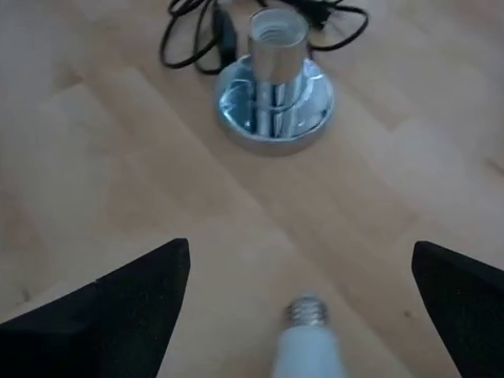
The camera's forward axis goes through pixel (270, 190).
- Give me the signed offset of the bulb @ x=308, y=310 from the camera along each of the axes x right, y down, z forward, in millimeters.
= (20, 65, 185)
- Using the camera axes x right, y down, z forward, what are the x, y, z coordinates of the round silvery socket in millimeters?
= (4, -61, 258)
